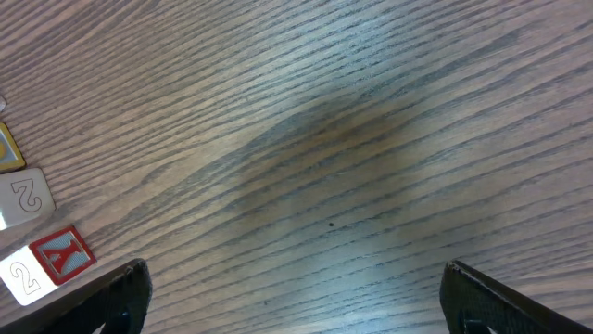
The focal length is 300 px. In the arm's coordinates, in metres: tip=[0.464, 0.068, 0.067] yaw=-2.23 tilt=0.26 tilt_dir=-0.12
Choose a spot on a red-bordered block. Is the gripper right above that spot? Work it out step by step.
Red-bordered block: at (65, 256)
Spot straight below the gripper: (312, 202)
Error right in the picture ≈ -0.150 m
Error up in the picture ≈ -0.038 m
Picture right, in the arm's axes = (cos(yaw), sin(yaw)) = (cos(-2.23), sin(-2.23)) = (-0.612, -0.790)
Picture up, in the arm's axes = (-sin(yaw), cos(yaw)) = (0.790, -0.612)
Move = error right · picture right + error up · picture up = -0.150 · (-0.612, -0.790) + (-0.038) · (0.790, -0.612) = (0.062, 0.142) m
Goal = tip + move = (0.464, 0.068) + (0.062, 0.142) = (0.526, 0.210) m
Length of the move = √(0.062² + 0.142²) = 0.155 m
Lined up (within 0.02 m)? 0.155 ≥ 0.02, so no
